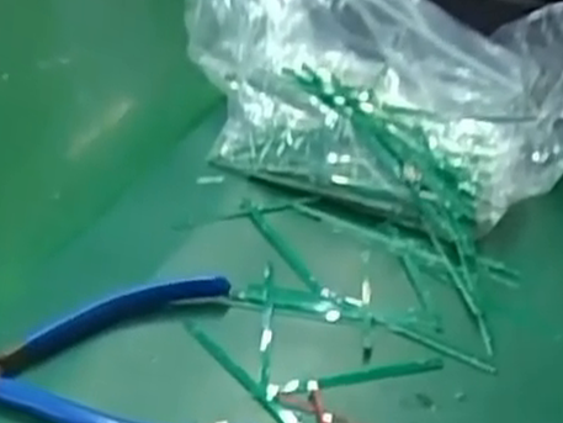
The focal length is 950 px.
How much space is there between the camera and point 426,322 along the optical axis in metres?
0.45

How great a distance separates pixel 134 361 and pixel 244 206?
5.72 inches

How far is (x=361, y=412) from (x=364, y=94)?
0.22 metres

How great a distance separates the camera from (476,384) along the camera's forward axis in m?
0.42

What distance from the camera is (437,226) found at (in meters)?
0.50

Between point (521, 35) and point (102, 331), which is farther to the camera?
point (521, 35)

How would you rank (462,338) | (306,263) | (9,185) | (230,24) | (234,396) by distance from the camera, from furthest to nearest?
(9,185)
(230,24)
(306,263)
(462,338)
(234,396)

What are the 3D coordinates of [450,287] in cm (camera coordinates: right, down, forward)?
(8.3, 3.8, 47.5)

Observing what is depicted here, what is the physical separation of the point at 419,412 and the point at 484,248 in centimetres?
12.9

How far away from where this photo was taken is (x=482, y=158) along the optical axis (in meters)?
0.53

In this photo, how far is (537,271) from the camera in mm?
494

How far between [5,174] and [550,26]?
40.8 cm

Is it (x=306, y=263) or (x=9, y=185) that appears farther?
(x=9, y=185)

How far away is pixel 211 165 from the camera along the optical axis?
1.827ft

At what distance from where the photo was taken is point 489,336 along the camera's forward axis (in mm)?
444

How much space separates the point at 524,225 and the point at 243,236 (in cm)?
15.5

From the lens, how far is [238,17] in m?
0.60

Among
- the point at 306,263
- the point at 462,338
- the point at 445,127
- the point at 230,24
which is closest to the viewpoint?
the point at 462,338

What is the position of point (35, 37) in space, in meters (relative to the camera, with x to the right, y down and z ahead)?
(-0.342, -0.241, 1.313)

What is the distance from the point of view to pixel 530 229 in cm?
52.3

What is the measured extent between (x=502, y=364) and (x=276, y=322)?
0.338ft

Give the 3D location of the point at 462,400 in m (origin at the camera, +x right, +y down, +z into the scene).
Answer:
(0.077, 0.080, 0.409)

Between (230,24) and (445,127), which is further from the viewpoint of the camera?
(230,24)
